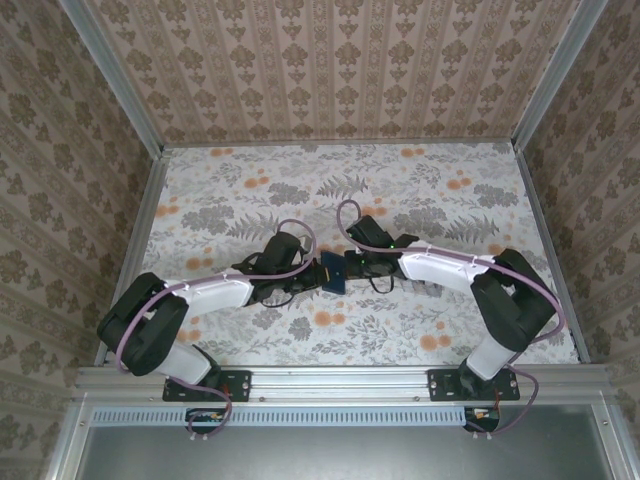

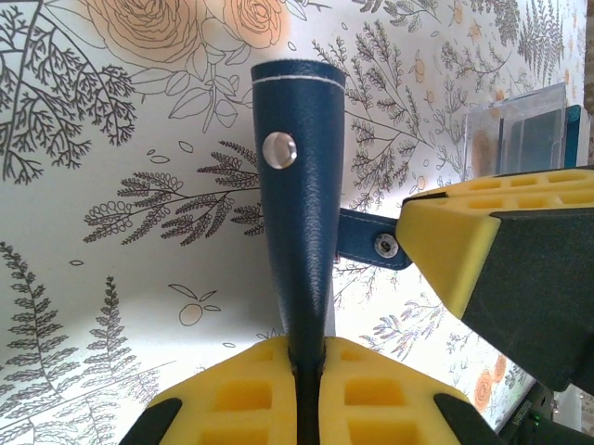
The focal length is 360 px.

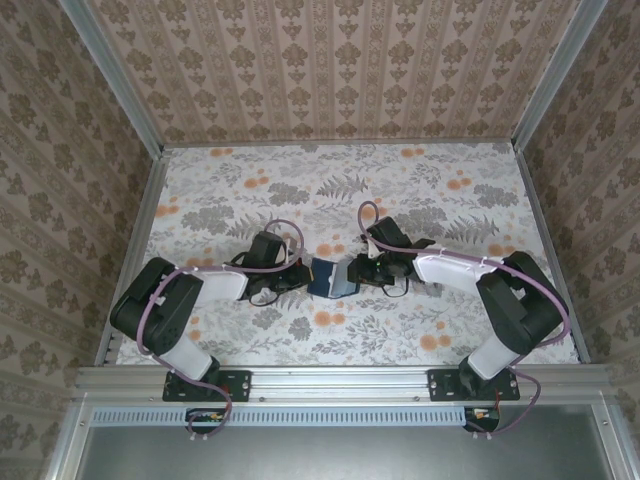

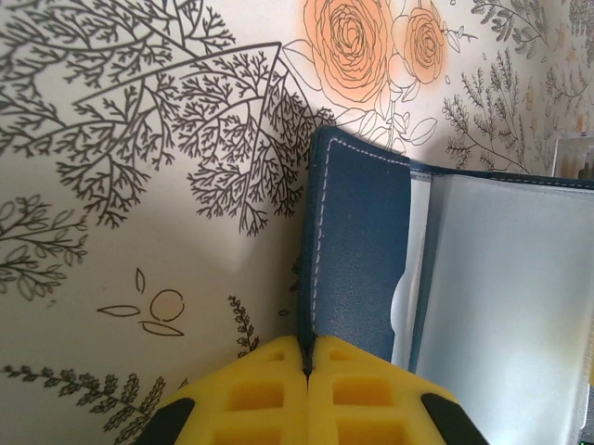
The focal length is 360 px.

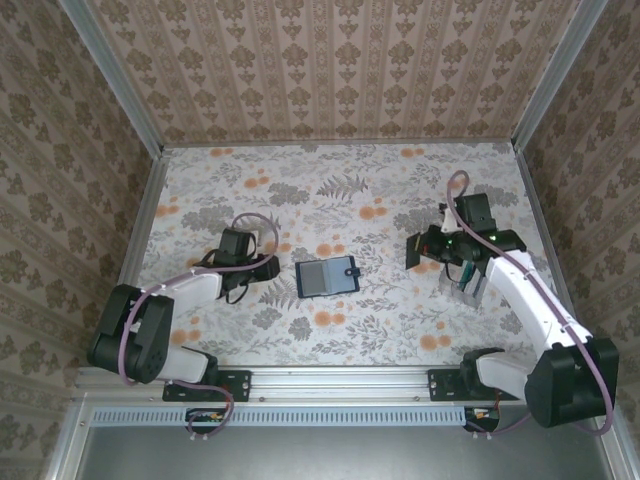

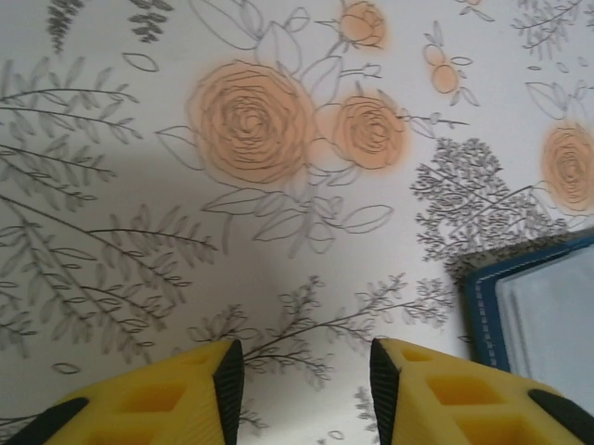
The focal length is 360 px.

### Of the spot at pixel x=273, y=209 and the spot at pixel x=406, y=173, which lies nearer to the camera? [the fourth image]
the spot at pixel x=273, y=209

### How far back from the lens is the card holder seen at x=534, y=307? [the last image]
5.1 inches

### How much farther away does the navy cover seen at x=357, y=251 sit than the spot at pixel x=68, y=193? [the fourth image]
1.9 inches

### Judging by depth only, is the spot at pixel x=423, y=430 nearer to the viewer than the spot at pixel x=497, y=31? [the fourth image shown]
yes

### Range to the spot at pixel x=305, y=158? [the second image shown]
2.6 inches

